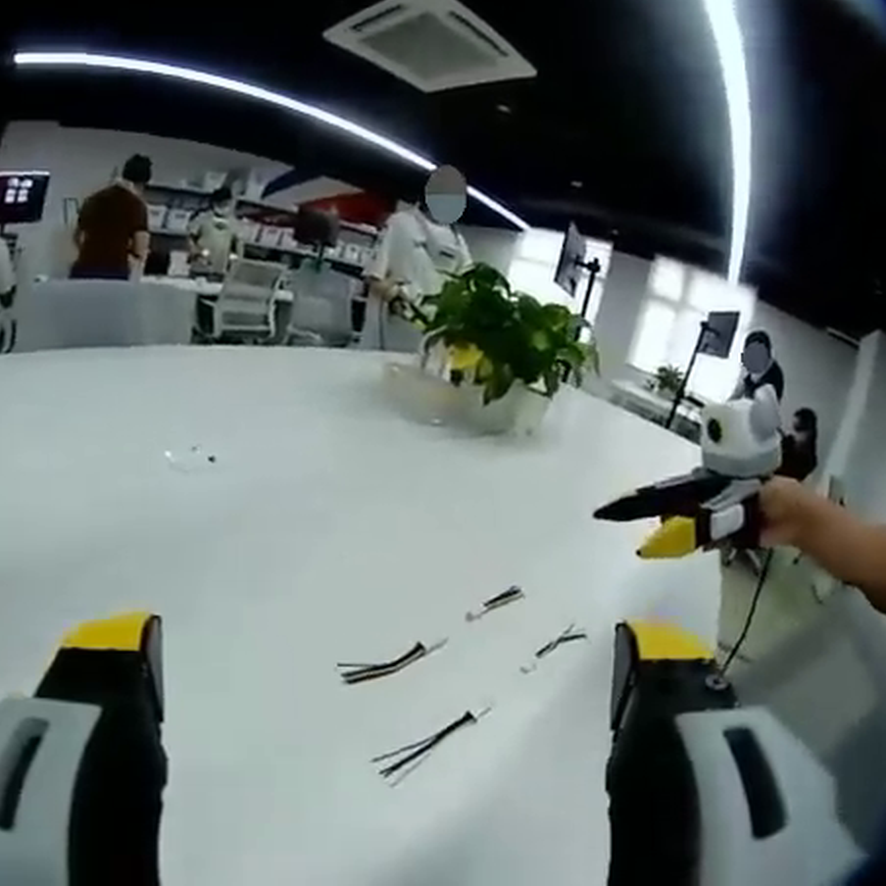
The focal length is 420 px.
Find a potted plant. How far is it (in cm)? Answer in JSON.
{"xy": [506, 347], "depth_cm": 74.3}
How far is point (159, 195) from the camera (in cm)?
383.6
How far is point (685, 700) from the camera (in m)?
0.06
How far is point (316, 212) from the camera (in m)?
3.78
